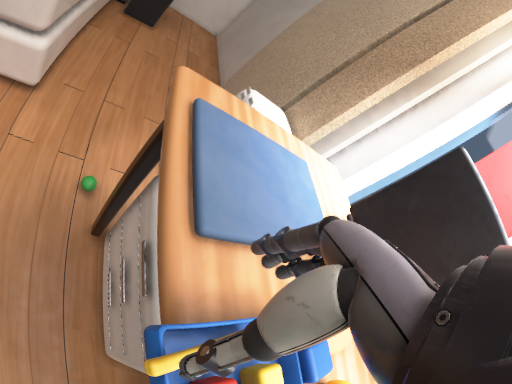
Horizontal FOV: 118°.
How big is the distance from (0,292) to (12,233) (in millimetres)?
213

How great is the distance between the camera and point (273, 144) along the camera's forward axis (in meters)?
0.461

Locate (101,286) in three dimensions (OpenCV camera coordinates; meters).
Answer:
(-0.570, 0.349, 0.748)

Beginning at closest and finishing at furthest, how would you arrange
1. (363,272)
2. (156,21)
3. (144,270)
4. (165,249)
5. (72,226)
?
(363,272), (165,249), (144,270), (72,226), (156,21)

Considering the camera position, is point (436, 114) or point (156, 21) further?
point (156, 21)

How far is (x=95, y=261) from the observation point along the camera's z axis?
77.4 centimetres

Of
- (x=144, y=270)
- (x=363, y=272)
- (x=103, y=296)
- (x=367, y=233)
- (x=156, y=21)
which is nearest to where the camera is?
(x=363, y=272)

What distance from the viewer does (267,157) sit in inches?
16.50

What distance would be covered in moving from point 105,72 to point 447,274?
172.3cm

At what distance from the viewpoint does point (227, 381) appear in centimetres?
16.2

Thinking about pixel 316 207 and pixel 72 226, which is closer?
pixel 316 207

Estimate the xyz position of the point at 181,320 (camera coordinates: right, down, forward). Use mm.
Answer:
(-69, 119, 202)

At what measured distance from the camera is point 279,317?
0.249 ft

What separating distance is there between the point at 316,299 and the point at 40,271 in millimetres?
950

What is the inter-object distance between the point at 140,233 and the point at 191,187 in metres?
0.339

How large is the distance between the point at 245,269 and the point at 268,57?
4.591 feet

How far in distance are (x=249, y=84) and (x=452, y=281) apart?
1.520 m

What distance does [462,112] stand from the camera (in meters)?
0.651

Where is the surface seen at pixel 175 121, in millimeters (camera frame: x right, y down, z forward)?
(-112, -98, 322)

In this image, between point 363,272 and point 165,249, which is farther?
point 165,249

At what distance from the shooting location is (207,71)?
2.055 meters

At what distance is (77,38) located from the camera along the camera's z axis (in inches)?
42.18

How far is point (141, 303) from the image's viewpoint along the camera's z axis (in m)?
0.459
